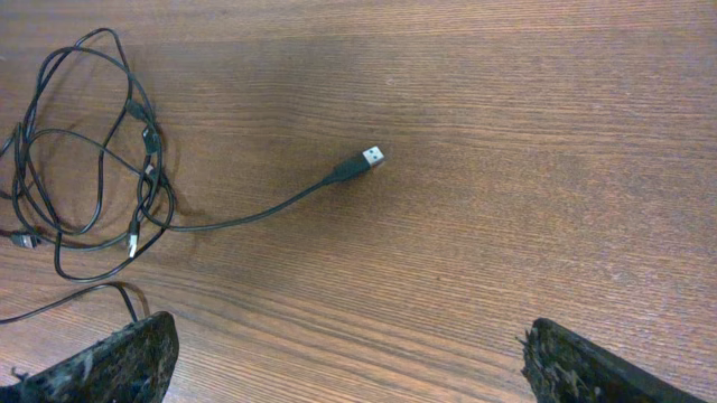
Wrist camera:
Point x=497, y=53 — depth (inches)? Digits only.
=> 11.2
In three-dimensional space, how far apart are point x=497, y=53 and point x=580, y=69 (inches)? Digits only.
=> 2.4
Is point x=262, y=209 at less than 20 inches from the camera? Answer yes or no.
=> yes
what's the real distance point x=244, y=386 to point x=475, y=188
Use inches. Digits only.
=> 8.3
